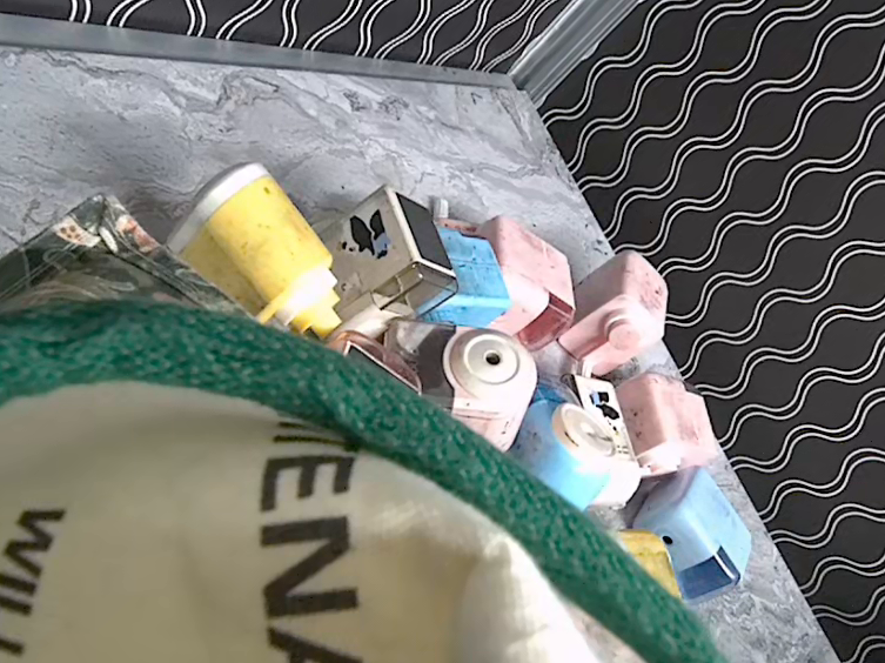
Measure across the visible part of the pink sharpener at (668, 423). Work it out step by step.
Real size ~ 7.8 cm
Endpoints: (654, 373), (681, 468)
Size in pixels = sqrt((681 - 654)**2 + (468 - 373)**2) = 99 px
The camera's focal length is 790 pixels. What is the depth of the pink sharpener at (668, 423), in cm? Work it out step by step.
Distance from the camera = focal length * real size / size in pixels = 790 * 7.8 / 99 = 62.2 cm
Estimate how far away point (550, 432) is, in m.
0.499
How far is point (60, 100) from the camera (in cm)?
42.5
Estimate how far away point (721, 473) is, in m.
0.770
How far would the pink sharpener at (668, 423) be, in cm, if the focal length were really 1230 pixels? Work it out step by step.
Distance from the camera = focal length * real size / size in pixels = 1230 * 7.8 / 99 = 96.9 cm
